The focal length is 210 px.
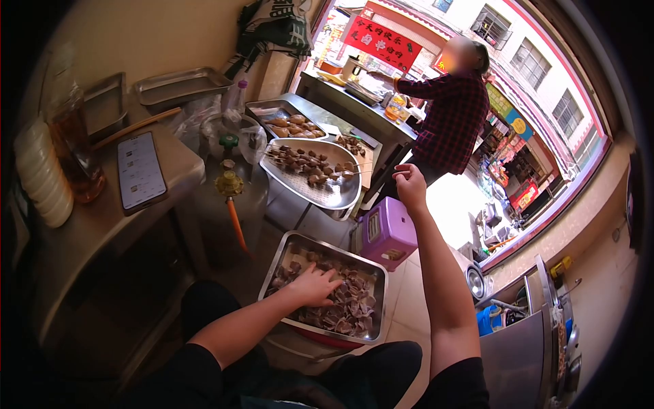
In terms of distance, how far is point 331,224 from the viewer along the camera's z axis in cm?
133.7

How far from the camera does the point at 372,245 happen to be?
3.628ft

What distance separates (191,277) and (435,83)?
1.357 metres

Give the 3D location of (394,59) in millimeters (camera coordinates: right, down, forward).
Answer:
(704, -1407, 1640)

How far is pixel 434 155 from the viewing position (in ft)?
3.170

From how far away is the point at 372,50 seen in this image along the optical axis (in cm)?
165.5

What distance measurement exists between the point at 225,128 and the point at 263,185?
224mm

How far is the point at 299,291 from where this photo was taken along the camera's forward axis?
1.397ft

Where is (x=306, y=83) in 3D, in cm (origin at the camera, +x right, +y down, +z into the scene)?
(-12.0, -82.1, 129.1)

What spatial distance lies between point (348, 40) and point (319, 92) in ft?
3.759

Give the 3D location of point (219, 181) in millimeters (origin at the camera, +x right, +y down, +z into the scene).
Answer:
(-259, -50, 473)

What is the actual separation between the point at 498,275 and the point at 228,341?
2331 millimetres

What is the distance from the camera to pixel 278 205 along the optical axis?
1363mm

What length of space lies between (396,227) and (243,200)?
2.614ft

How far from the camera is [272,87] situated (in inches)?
50.64

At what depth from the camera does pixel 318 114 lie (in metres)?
1.151

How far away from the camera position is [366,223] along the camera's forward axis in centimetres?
120.0

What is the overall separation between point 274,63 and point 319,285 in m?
1.275
